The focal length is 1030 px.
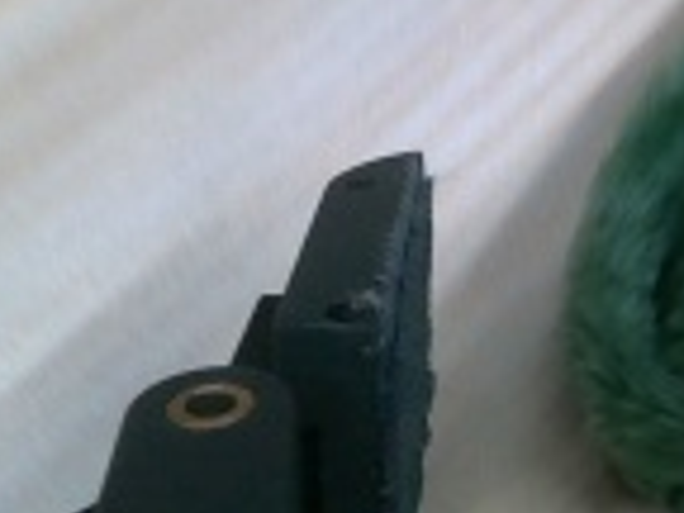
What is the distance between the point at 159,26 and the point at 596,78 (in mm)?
67

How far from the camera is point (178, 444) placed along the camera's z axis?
0.229 ft

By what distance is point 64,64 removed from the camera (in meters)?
0.15

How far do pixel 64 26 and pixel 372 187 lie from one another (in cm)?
7.7

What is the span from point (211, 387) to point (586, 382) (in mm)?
60

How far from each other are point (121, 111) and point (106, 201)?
0.01 meters

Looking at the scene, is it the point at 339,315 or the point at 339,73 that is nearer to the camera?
the point at 339,315

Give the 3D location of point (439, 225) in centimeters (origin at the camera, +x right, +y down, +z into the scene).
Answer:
(1.4, -0.4, 14.7)

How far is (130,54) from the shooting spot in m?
0.16

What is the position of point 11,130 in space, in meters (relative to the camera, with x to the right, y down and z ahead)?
(-0.046, -0.018, 0.152)

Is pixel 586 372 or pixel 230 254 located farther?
pixel 230 254

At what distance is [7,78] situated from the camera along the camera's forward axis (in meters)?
0.15

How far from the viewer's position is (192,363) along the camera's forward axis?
0.14 meters

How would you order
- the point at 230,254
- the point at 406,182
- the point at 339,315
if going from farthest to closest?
the point at 230,254
the point at 406,182
the point at 339,315

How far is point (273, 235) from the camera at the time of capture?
147 mm

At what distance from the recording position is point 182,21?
0.516 ft

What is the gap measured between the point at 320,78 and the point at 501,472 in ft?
0.21

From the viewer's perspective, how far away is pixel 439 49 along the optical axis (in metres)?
0.16

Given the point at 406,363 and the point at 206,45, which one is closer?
the point at 406,363

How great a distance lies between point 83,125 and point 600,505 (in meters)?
0.09

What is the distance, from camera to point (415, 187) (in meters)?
0.10

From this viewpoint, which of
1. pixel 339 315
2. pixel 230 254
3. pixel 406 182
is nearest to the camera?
pixel 339 315

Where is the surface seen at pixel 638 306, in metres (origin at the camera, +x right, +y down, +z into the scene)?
(0.033, 0.006, 0.113)
